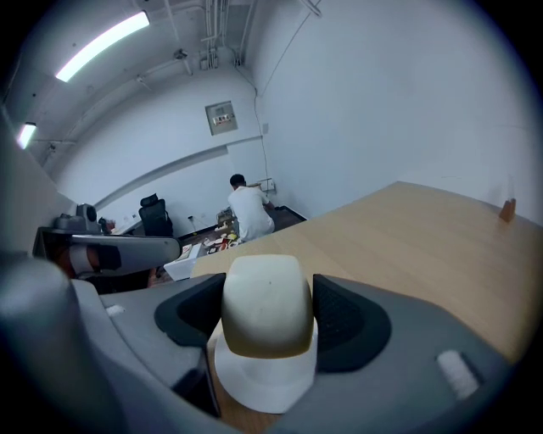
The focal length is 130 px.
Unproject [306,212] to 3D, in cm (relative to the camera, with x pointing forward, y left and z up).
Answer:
(161.6, -47.3, 2.3)

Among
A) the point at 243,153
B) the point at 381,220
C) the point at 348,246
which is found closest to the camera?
the point at 348,246

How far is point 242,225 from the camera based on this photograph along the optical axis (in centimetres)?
121.0

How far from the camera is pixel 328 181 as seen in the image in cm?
105.4

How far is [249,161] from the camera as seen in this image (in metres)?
2.03

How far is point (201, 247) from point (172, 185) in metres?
1.30

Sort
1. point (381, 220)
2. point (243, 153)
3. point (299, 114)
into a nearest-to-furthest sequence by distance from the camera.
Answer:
point (381, 220) < point (299, 114) < point (243, 153)

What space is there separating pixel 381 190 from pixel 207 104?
2.41 meters

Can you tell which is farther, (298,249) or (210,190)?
(210,190)

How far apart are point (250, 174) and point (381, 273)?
84.65 inches

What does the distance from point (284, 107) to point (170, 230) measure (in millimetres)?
2197

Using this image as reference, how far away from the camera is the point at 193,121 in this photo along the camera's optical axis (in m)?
1.56

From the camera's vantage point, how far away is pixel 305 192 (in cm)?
147.6

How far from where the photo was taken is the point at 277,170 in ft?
6.56

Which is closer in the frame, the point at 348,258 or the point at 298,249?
the point at 348,258

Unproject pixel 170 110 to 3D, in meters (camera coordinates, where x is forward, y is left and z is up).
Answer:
(1.373, 1.553, 1.617)

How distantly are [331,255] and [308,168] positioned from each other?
1.19 meters

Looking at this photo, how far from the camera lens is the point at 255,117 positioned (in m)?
1.79

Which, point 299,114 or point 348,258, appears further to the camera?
point 299,114

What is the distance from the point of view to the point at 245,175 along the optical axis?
2.09 meters

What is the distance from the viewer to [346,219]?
0.35 metres

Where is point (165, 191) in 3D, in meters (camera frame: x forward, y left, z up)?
(1.847, 1.781, 0.380)

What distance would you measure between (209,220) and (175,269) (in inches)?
45.67
